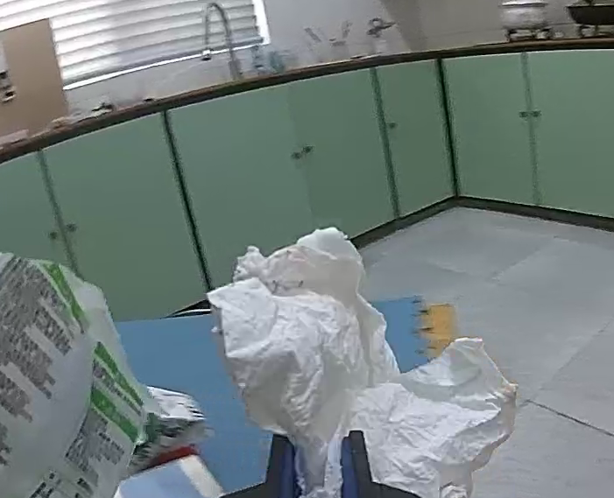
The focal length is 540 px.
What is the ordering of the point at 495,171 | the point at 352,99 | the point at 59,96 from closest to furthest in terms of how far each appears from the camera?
the point at 59,96 < the point at 352,99 < the point at 495,171

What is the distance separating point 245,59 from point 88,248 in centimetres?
123.8

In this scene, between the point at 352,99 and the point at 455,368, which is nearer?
the point at 455,368

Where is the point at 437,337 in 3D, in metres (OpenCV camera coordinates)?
(0.124, 0.083, 0.499)

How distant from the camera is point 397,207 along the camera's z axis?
7.818 ft

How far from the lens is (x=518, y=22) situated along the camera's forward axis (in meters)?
2.19

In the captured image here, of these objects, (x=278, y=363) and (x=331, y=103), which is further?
(x=331, y=103)

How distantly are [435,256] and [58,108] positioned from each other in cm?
150.0

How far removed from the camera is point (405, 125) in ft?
7.68

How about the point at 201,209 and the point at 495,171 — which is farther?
the point at 495,171

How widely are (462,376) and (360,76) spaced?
214.8 cm

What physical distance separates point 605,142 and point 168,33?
6.146 ft

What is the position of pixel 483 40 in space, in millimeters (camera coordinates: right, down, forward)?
(968, -1187, 2753)

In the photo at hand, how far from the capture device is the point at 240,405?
0.44 m

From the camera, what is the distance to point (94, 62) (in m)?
2.03

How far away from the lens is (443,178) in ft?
8.33

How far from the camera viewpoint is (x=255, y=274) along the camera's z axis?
0.15 m

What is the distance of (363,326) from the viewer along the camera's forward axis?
146mm

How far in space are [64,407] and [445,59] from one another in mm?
2517

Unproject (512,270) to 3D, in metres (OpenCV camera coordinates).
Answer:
(0.720, 0.063, 1.797)

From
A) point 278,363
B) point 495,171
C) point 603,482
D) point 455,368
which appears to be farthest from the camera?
point 495,171

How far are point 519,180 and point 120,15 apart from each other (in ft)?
6.18

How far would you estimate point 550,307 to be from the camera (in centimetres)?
149.5
